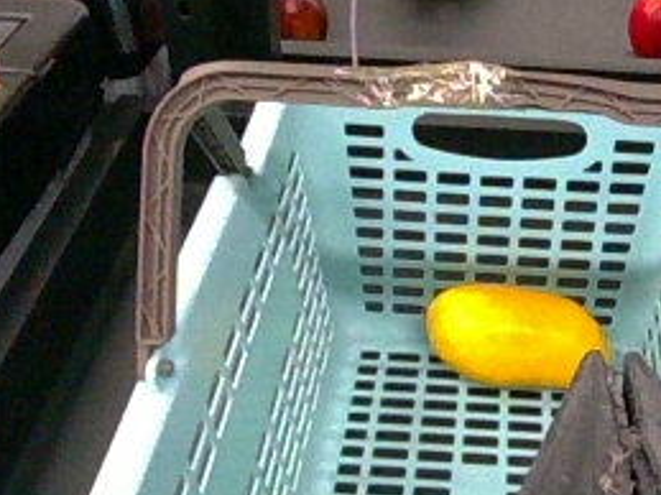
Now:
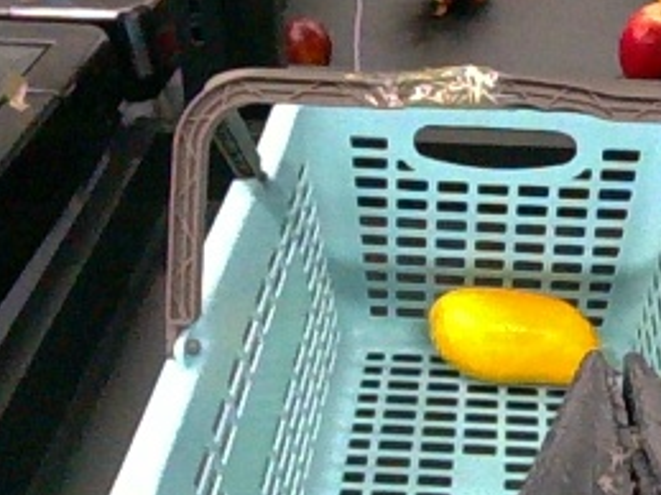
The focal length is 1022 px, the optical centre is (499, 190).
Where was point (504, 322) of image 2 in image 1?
[507, 323]
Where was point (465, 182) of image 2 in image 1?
[467, 173]
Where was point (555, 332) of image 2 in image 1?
[561, 334]
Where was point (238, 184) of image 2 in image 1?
[220, 181]
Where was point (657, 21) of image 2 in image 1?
out of view
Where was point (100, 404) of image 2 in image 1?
[79, 404]
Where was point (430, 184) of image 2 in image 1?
[429, 175]
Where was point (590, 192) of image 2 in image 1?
[601, 185]
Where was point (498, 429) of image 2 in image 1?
[500, 437]
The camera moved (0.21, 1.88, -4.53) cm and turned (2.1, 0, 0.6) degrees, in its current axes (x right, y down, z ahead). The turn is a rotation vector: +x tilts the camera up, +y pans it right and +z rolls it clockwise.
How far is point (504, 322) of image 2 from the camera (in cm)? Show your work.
Same point in image 1: (507, 323)
Lens distortion: small
Corrected for the turn = (507, 323) rotated by (-2.1, 0, -0.6) degrees = (509, 361)
Parallax in y = 361 − 322 = 39 px
Pixels from centre = 361 − 190 = 171 px
Depth = (focal length × move down − pixels from centre × move ahead) / parallax = (1022 × 1.88 − 171 × (-4.53)) / 39 = (1921.36 − (-774.63)) / 39 = 2695.99 / 39 = 69.1 cm
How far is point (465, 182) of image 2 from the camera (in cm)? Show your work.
Same point in image 1: (467, 173)
Lens distortion: small
Corrected for the turn = (467, 173) rotated by (-2.1, 0, -0.6) degrees = (467, 211)
Parallax in y = 211 − 182 = 29 px
Pixels from centre = 211 − 190 = 21 px
Depth = (focal length × move down − pixels from centre × move ahead) / parallax = (1022 × 1.88 − 21 × (-4.53)) / 29 = (1921.36 − (-95.13)) / 29 = 2016.49 / 29 = 69.5 cm
